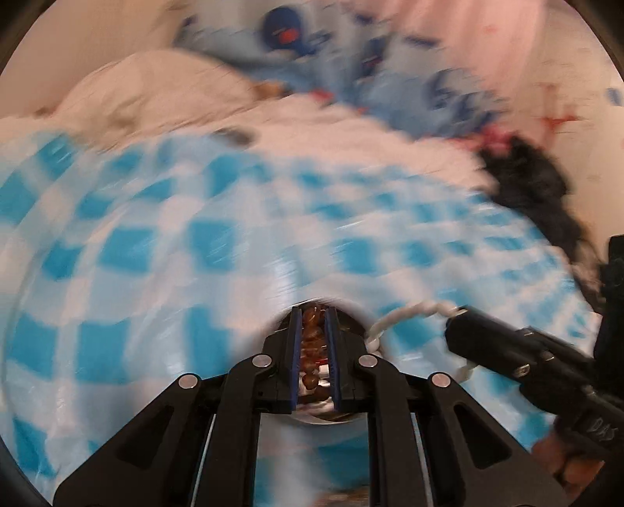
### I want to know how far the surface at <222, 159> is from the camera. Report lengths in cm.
Approximately 27.5 cm.

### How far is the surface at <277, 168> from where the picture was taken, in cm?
Approximately 42.0 cm.

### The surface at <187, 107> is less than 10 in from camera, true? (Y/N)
N.

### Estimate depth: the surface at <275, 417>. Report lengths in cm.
Approximately 15.1 cm.

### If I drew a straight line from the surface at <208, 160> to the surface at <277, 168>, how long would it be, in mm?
Approximately 161 mm.

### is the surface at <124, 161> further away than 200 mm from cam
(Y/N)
Y.

